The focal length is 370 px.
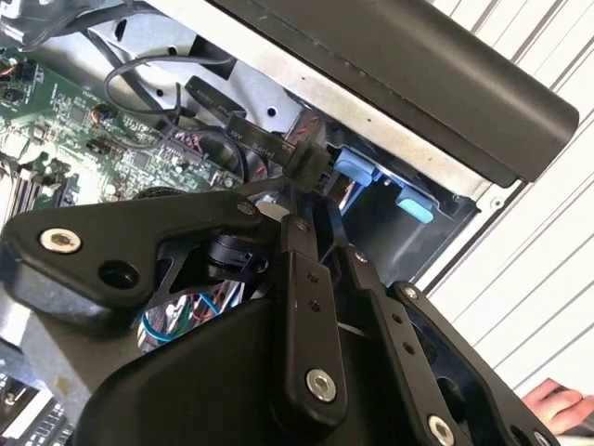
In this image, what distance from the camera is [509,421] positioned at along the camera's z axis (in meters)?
0.081

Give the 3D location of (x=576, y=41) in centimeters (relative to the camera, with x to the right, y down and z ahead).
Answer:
(20.1, -12.9, 26.1)

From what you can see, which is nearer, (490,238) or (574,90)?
(574,90)

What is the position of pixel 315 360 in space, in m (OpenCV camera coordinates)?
(0.004, 0.027, 0.070)

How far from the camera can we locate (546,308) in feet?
1.165

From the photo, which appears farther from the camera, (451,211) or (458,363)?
(451,211)

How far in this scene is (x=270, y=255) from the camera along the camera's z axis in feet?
0.371

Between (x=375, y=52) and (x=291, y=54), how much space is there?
0.095 ft

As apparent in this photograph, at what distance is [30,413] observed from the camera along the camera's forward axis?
1.531 feet

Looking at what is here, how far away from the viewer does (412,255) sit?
0.607 ft

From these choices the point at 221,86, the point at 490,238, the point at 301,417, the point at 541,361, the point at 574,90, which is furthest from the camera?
the point at 541,361

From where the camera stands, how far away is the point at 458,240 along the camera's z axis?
0.155 meters

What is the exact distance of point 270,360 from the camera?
0.243 ft

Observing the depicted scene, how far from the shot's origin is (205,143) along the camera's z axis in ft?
0.969

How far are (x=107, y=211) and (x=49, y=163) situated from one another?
0.286 metres

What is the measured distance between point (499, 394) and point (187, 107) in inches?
10.84

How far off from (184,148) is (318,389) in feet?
0.857

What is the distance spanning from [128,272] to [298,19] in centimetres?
9.8

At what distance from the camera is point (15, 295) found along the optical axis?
66 millimetres

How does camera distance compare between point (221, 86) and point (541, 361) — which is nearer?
point (221, 86)

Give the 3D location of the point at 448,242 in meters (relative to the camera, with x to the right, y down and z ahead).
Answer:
(0.066, 0.009, 0.158)

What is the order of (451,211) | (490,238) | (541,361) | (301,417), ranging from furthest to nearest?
(541,361), (490,238), (451,211), (301,417)

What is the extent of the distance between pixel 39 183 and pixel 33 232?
0.941 ft
